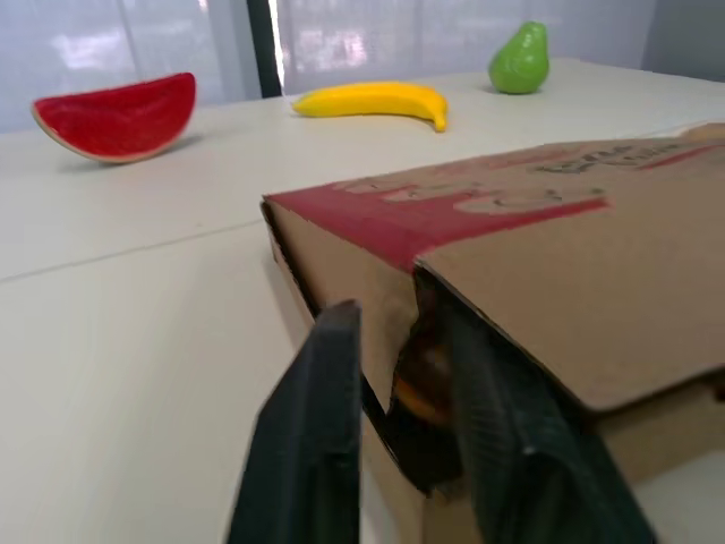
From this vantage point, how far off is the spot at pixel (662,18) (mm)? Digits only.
743
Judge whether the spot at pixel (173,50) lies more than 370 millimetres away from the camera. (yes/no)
yes
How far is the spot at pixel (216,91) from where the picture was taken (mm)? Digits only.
782
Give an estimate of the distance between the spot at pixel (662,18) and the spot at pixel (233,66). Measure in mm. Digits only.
731
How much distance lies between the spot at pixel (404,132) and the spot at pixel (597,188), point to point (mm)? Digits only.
360
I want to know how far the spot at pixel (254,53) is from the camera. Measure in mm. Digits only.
775
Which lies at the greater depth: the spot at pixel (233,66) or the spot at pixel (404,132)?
spot at pixel (233,66)
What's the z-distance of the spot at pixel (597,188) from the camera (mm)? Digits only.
126
